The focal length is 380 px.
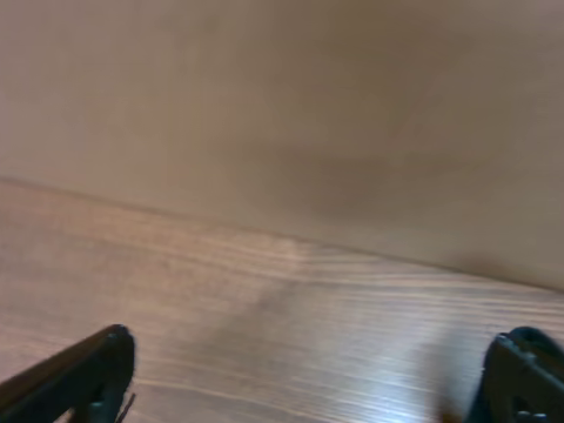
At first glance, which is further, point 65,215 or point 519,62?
point 65,215

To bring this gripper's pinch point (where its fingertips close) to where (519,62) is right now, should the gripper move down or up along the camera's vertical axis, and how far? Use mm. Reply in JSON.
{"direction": "up", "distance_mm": 92}

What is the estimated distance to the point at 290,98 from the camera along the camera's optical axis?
0.199 meters

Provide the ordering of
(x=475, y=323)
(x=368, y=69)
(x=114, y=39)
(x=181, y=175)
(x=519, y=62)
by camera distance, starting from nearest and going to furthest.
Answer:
(x=519, y=62) < (x=368, y=69) < (x=114, y=39) < (x=181, y=175) < (x=475, y=323)

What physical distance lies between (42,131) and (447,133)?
30.5 centimetres

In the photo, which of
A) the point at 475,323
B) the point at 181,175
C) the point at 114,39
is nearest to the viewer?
the point at 114,39

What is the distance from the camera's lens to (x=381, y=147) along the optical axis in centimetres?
21.7

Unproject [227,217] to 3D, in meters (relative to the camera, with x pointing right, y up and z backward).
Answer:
(-0.056, -0.007, -0.405)

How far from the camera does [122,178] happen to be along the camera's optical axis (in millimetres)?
372

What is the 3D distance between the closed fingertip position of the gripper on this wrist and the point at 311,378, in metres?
0.283

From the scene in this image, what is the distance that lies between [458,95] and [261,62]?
9.2 centimetres

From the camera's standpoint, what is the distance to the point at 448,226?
0.288 m

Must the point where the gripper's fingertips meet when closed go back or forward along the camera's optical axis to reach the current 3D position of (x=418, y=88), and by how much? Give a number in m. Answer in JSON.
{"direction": "forward", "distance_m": 0.072}

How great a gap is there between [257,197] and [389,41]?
0.663ft

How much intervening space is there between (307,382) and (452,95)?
283mm

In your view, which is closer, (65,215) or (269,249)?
(269,249)

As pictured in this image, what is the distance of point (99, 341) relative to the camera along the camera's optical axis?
0.085 m

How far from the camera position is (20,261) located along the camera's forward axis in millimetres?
438

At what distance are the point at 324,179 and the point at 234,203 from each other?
11.7 centimetres

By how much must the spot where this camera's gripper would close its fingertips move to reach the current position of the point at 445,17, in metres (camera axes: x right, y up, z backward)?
(0.052, 0.104, -0.038)

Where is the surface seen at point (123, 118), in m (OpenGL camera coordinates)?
(-0.105, 0.063, -0.264)

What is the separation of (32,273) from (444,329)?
0.433 meters

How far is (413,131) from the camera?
19.6 centimetres

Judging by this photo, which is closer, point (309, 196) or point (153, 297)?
point (309, 196)

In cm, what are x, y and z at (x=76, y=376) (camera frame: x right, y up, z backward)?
(-3.9, -3.2, -7.6)

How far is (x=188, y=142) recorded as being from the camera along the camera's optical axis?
0.890ft

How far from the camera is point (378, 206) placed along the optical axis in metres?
0.287
